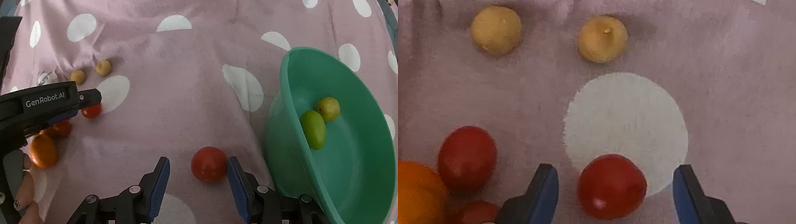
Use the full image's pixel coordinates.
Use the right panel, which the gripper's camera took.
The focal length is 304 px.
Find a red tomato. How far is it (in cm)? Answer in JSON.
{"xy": [612, 186], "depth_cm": 12.0}
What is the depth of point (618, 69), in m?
0.174
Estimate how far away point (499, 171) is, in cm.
12.9
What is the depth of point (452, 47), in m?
0.145
